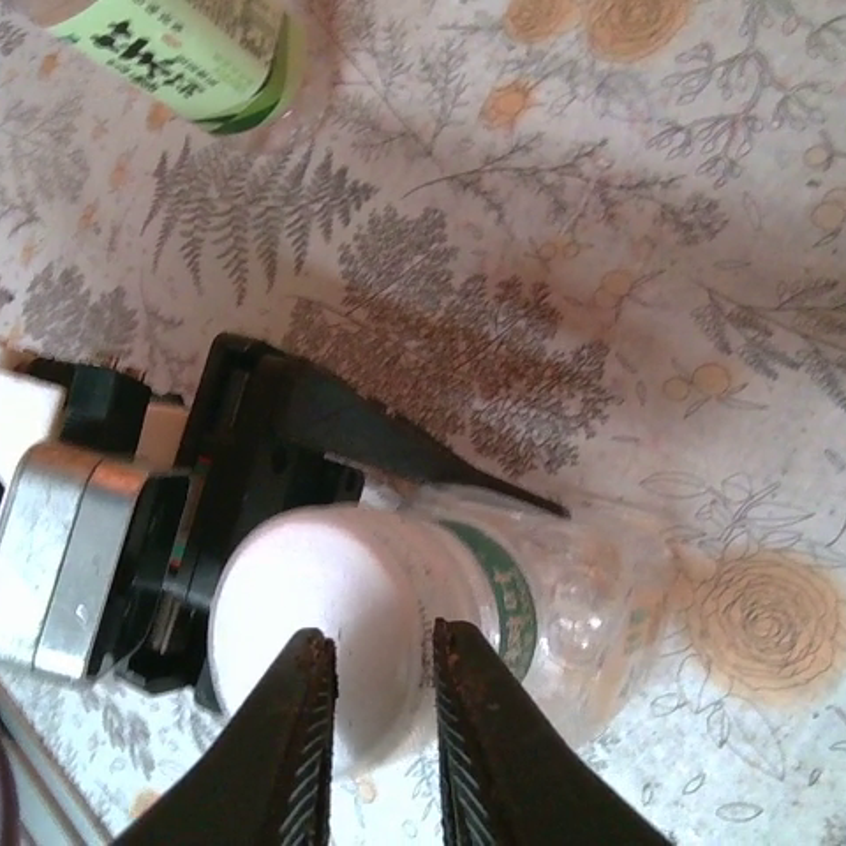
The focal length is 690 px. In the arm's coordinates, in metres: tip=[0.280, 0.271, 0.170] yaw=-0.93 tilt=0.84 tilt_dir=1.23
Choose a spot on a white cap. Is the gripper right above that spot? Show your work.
White cap: pixel (267, 617)
Spot straight below the gripper: (385, 659)
Gap right in the image ≈ -0.019 m
Gap up in the image ≈ 0.005 m
Image right, in the arm's axes = (cos(yaw), sin(yaw)) = (cos(-0.93), sin(-0.93)) = (0.598, -0.802)
Image up, in the arm's axes = (-sin(yaw), cos(yaw)) = (0.802, 0.598)
Move = gap right · image right + gap up · image up = -0.019 · (0.598, -0.802) + 0.005 · (0.802, 0.598) = (-0.007, 0.018) m
New position = tip + move = (0.280, 0.271) + (-0.007, 0.018) = (0.273, 0.289) m
Distance to move = √((-0.007)² + 0.018²) = 0.019 m
Lined up (within 0.02 m)? 0.019 < 0.02, so yes
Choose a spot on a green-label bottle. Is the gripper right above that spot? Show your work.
Green-label bottle: pixel (184, 44)
Spot straight below the gripper: (385, 659)
Gap right in the image ≈ -0.126 m
Gap up in the image ≈ 0.207 m
Image right, in the arm's axes = (cos(yaw), sin(yaw)) = (cos(-0.93), sin(-0.93)) = (0.598, -0.802)
Image up, in the arm's axes = (-sin(yaw), cos(yaw)) = (0.802, 0.598)
Move = gap right · image right + gap up · image up = -0.126 · (0.598, -0.802) + 0.207 · (0.802, 0.598) = (0.091, 0.225) m
New position = tip + move = (0.280, 0.271) + (0.091, 0.225) = (0.371, 0.496) m
Distance to move = √(0.091² + 0.225²) = 0.243 m
Lined up (within 0.02 m)? 0.243 ≥ 0.02, so no
